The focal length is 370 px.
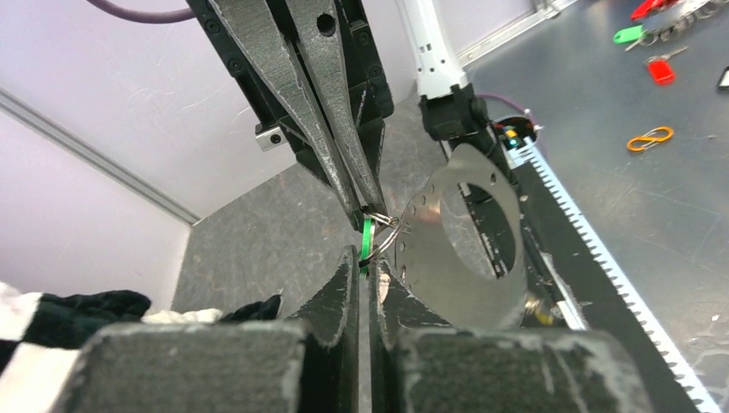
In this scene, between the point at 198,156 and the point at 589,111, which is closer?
the point at 589,111

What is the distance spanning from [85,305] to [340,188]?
1.956 feet

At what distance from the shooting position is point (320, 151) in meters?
0.145

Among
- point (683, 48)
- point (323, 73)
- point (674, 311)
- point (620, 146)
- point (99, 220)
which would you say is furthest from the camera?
point (99, 220)

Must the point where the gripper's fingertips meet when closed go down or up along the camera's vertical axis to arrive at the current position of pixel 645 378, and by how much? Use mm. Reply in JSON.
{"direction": "down", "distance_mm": 147}

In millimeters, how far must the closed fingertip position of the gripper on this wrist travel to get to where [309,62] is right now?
80

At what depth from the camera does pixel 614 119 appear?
0.533 m

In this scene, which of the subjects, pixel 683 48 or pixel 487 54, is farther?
pixel 487 54

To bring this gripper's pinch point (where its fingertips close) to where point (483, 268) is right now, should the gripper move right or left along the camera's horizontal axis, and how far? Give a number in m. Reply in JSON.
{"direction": "right", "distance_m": 0.158}

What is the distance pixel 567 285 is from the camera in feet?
1.441

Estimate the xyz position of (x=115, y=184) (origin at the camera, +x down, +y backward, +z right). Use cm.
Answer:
(-5.7, -90.5, -62.6)

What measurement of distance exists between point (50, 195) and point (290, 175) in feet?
1.622

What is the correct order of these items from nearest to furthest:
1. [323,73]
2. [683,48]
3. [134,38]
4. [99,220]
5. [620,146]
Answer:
[323,73] → [620,146] → [683,48] → [134,38] → [99,220]

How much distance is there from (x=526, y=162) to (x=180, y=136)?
2.501ft

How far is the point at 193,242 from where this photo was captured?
38.16 inches

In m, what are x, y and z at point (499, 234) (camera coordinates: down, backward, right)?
(0.038, -0.527, 0.184)

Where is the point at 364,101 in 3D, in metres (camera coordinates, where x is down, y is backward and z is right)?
(-0.054, -0.190, -0.003)

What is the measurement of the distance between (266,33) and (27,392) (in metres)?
0.520

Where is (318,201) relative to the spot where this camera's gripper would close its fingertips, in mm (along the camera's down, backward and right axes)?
(-32, -638, -108)

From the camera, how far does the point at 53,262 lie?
28.11 inches

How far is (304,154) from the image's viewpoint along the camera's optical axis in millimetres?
196

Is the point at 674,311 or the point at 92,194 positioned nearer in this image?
the point at 674,311

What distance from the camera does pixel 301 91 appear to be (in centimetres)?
14.7

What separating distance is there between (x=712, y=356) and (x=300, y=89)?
0.437m

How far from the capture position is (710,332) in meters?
0.352

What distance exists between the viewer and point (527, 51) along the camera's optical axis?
71.4 centimetres

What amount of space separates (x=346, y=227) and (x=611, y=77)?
1.653 ft
